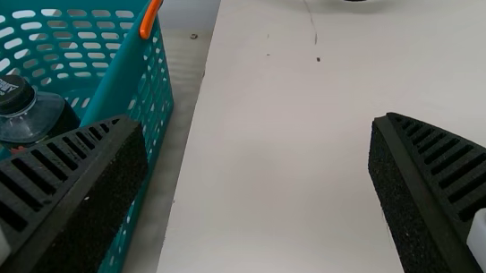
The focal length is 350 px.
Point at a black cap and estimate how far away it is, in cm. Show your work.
Pixel: (13, 91)
Edge pixels: (14, 75), (14, 113)
Span in pixels = 113 − 75 = 38 px
Real span ≈ 3.9 cm
Distance from the camera = focal length × real span ÷ span in pixels = 350 × 3.9 ÷ 38 = 35.9 cm
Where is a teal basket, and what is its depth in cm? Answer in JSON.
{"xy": [81, 36], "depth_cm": 49.6}
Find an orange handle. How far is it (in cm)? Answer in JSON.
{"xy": [150, 13], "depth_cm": 35.7}
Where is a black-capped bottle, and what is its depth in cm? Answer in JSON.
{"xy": [31, 116], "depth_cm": 35.5}
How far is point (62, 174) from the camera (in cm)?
8.7
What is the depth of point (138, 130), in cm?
11.1
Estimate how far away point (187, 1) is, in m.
0.82
